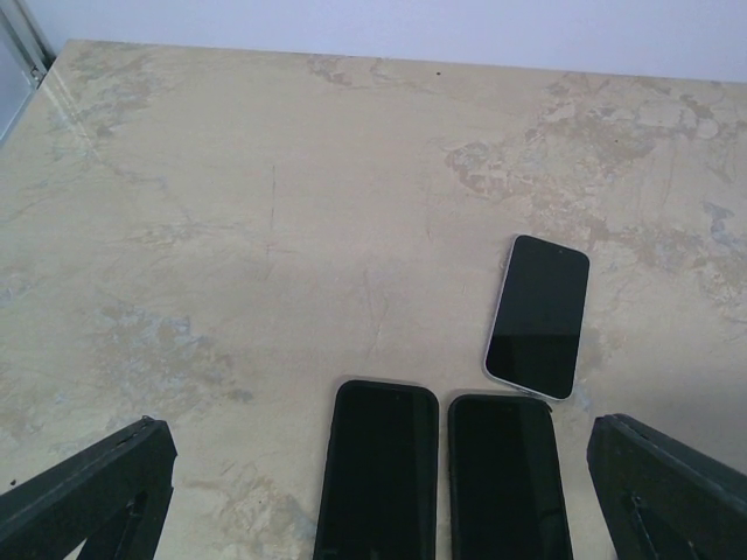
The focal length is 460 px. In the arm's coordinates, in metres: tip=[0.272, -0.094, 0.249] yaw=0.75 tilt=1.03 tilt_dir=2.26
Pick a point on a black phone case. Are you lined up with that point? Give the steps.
Black phone case: at (356, 382)
Spot straight below the gripper: (347, 533)
Gap right in the image ≈ 0.003 m
Gap up in the image ≈ 0.100 m
Image right, in the arm's axes = (cos(yaw), sin(yaw)) = (cos(0.75), sin(0.75)) = (0.732, 0.682)
Image up, in the arm's axes = (-sin(yaw), cos(yaw)) = (-0.682, 0.732)
Move = gap right * image right + gap up * image up = 0.003 * (0.732, 0.682) + 0.100 * (-0.682, 0.732) = (-0.066, 0.075) m
Target = tip + move = (0.272, -0.094) + (-0.066, 0.075) = (0.206, -0.019) m
Distance to move = sqrt((-0.066)^2 + 0.075^2) = 0.100 m
Lined up (within 0.02 m)? 0.100 >= 0.02, so no
